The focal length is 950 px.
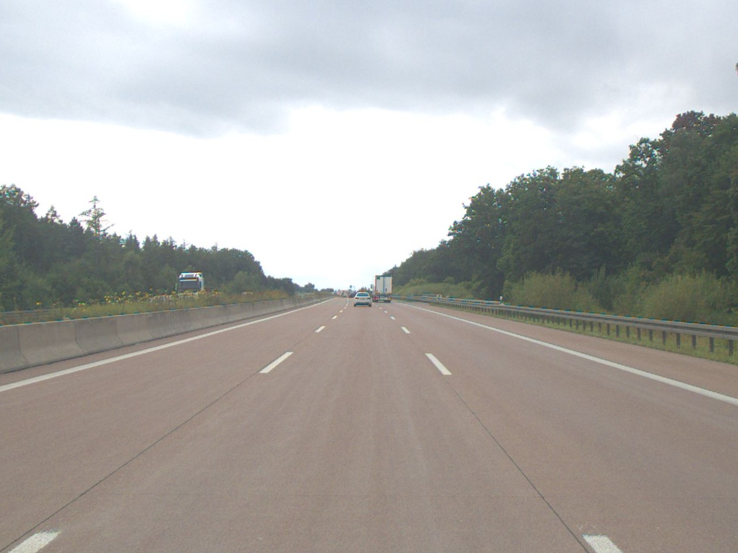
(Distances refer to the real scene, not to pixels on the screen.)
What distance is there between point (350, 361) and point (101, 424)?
10.3m

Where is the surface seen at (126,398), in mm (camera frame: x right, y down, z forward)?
(-3426, 1650, 13475)

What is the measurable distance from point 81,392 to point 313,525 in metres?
8.94

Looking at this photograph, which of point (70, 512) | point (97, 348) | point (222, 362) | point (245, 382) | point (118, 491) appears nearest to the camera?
point (70, 512)

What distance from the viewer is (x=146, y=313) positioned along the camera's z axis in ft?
94.6

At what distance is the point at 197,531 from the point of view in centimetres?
611

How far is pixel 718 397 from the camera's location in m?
13.9

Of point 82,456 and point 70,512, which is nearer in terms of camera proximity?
point 70,512

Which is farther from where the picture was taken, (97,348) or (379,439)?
(97,348)

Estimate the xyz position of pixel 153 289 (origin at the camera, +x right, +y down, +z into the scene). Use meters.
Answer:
(-8.59, 0.50, 37.96)

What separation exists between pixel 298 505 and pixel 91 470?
7.07 ft

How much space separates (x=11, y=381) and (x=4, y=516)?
998cm

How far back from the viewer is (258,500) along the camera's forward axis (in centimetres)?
700

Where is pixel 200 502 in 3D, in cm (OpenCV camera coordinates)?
(-124, 158, 695)

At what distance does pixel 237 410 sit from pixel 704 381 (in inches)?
347

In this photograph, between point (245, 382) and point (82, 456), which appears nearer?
point (82, 456)

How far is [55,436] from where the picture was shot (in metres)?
10.00

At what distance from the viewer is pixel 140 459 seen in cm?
864

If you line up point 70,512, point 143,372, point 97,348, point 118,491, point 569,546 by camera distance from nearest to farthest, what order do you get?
point 569,546 → point 70,512 → point 118,491 → point 143,372 → point 97,348

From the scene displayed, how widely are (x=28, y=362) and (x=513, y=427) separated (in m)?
11.2

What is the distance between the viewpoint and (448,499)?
7077mm

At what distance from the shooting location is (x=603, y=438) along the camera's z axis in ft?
32.8

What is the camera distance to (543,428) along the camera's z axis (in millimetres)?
10700
